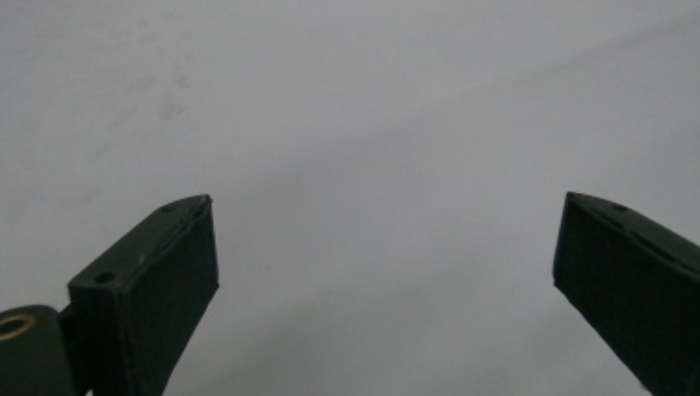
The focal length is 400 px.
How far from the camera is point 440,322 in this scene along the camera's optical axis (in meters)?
0.128

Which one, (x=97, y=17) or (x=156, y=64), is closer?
(x=156, y=64)

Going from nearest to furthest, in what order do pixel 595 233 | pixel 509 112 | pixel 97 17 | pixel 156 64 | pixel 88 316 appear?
pixel 88 316 → pixel 595 233 → pixel 509 112 → pixel 156 64 → pixel 97 17

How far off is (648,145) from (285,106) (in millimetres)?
160

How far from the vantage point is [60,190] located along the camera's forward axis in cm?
16.2

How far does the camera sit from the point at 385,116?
0.608 feet

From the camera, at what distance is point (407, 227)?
5.85 inches

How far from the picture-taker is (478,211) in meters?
0.153

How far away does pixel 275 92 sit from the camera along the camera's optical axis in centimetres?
19.8

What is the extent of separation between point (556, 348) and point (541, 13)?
19.9 centimetres

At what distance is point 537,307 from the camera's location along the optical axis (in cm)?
13.0

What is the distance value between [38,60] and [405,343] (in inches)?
9.66

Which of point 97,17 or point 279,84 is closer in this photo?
point 279,84

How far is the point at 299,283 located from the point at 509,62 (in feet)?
0.519

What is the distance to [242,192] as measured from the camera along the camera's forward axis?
16.0cm

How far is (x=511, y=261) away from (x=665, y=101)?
0.406ft

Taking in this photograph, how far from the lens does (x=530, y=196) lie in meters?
0.156

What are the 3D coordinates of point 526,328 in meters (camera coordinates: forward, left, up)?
(0.126, -0.054, -0.040)

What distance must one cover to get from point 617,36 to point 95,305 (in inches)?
10.57

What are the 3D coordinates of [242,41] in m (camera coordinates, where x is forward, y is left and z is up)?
(0.226, 0.061, 0.089)

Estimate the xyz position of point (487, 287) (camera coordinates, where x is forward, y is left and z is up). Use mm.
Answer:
(134, -45, -29)

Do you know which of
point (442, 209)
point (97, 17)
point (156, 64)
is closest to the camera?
point (442, 209)

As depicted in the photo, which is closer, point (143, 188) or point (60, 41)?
point (143, 188)
